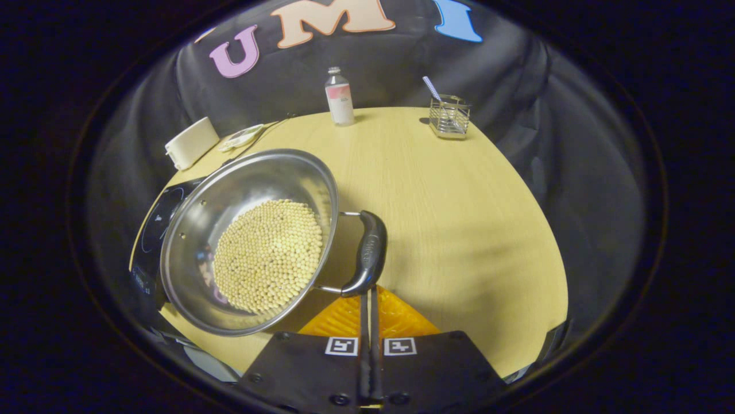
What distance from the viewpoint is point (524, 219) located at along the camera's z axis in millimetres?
206

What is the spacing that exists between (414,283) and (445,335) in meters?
0.117

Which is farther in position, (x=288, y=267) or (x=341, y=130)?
(x=341, y=130)

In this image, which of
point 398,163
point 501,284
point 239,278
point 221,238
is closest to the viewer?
point 501,284

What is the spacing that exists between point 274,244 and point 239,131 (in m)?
0.697

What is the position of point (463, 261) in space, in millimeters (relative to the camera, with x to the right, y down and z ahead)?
(109, 64, 184)

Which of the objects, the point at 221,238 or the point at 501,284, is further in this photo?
the point at 221,238

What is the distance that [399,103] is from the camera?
0.526m

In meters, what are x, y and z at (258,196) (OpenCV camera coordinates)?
(-0.177, -0.027, 0.261)

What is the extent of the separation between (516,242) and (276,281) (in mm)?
304

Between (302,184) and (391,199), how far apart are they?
0.124 meters

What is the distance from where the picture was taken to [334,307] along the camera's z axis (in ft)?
0.330

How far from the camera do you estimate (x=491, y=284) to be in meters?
0.158

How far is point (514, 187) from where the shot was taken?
0.252 metres

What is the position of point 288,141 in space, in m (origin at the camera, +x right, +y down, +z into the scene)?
(-0.210, -0.211, 0.429)

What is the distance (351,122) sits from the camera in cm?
44.7

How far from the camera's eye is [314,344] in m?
0.057

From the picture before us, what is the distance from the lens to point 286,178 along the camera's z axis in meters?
0.245

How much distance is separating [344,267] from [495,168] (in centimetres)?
33.1

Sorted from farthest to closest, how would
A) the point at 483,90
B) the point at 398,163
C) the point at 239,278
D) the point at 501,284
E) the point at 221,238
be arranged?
the point at 483,90 > the point at 398,163 > the point at 221,238 > the point at 239,278 > the point at 501,284

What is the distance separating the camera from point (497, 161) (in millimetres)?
303

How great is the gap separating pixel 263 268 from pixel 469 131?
54.1 centimetres

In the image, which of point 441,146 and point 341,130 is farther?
point 341,130
